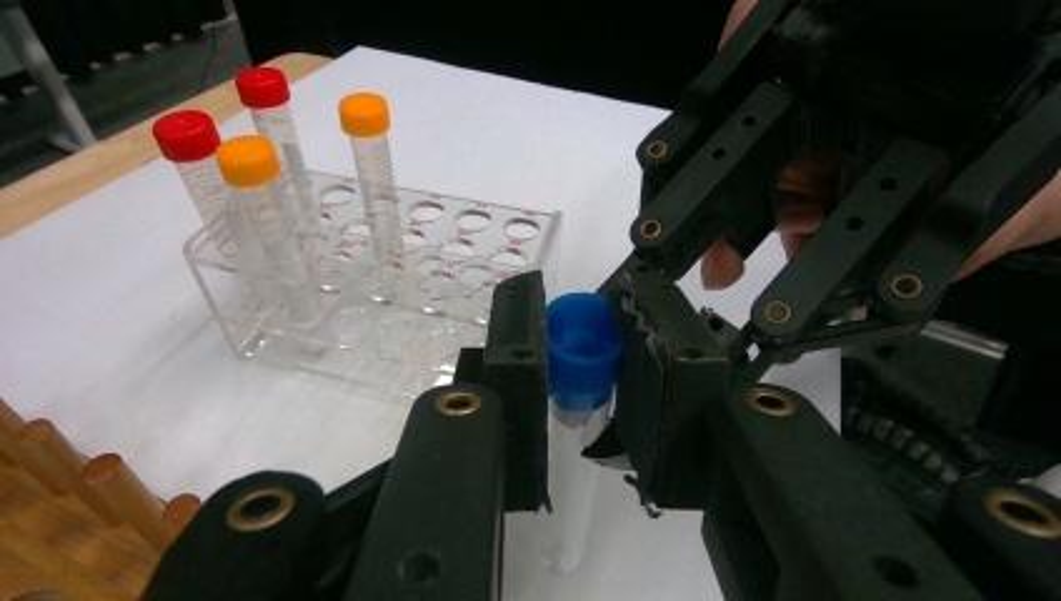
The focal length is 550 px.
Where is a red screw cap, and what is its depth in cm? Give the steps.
Position in the image: (186, 131)
Endpoints: (157, 145), (214, 126)
Size in pixels = sqrt((214 - 157)^2 + (145 - 126)^2) = 60 px
Real size ≈ 2.1 cm
Depth = focal length * real size / size in pixels = 550 * 2.1 / 60 = 19.2 cm
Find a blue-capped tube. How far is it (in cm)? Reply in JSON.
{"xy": [579, 319], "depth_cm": 9.4}
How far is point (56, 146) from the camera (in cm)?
154.3
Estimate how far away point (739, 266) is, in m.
0.16
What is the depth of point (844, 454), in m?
0.06
